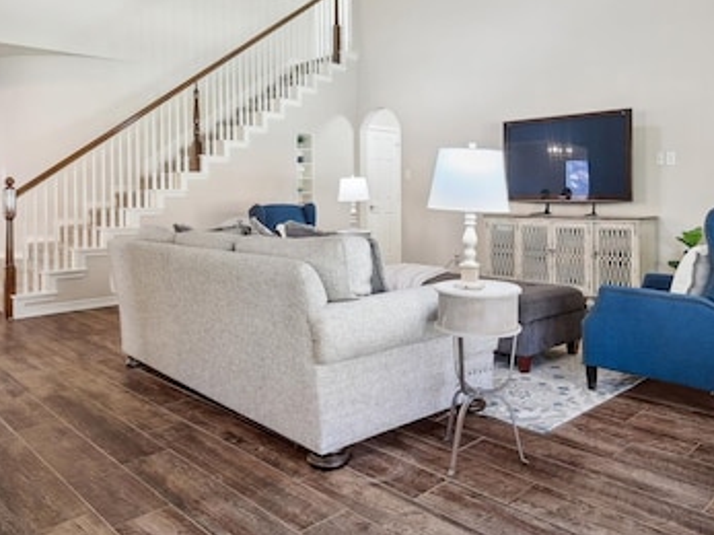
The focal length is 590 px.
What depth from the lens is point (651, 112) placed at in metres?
4.84

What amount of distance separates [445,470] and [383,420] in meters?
0.34

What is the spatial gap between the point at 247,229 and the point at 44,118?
4107 mm

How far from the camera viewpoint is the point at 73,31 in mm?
6449

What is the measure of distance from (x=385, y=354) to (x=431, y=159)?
15.7 feet

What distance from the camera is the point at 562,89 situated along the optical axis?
552 centimetres

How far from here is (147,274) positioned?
3.53 meters

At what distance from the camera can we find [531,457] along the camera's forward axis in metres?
2.45

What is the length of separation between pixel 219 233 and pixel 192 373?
28.9 inches

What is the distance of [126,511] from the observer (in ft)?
7.30

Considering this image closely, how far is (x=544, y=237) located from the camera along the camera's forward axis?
214 inches

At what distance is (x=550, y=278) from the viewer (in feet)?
17.7

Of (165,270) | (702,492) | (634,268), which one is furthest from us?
(634,268)

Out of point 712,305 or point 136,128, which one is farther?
point 136,128

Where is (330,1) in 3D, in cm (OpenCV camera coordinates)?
(-36, -372, 792)

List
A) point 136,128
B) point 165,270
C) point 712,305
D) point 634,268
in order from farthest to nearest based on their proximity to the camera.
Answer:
point 136,128, point 634,268, point 165,270, point 712,305

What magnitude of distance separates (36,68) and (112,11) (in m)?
1.02

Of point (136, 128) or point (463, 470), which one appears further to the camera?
point (136, 128)

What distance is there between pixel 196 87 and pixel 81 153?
1648 mm

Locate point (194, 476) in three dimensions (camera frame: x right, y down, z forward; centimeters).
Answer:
(-61, 79, 246)

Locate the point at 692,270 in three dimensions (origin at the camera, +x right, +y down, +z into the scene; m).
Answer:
(1.68, 0.02, 2.80)

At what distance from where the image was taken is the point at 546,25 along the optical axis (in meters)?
5.58

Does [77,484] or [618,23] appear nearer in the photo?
[77,484]
